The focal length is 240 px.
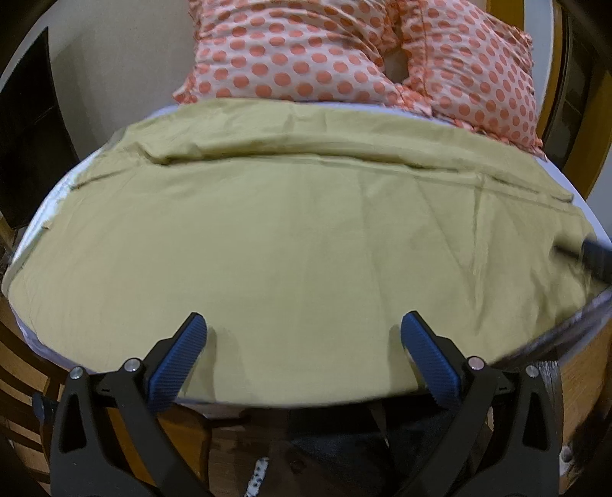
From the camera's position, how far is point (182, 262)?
5.60 inches

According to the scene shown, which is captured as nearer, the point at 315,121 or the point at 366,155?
the point at 366,155

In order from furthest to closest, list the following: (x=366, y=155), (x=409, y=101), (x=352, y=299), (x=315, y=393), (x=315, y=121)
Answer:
(x=409, y=101) → (x=315, y=121) → (x=366, y=155) → (x=352, y=299) → (x=315, y=393)

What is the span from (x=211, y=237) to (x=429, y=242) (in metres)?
0.156

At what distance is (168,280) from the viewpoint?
13.3 cm

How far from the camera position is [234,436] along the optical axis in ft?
1.760

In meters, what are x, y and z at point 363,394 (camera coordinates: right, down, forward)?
(0.028, 0.068, 0.093)

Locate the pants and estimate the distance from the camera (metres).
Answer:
(306, 237), 0.156 metres

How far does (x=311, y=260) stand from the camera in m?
0.144

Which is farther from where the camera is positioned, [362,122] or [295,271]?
[362,122]

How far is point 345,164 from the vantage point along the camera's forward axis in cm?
21.6

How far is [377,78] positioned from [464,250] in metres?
0.391

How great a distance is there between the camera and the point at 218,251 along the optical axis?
148 mm

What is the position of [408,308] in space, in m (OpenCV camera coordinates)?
(0.059, 0.033, 0.122)

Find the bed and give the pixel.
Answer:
(563, 182)

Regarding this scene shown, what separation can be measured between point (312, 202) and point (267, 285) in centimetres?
7.8

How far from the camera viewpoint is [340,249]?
150mm

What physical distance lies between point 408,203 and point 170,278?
7.45 inches

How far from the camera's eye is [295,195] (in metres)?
0.185
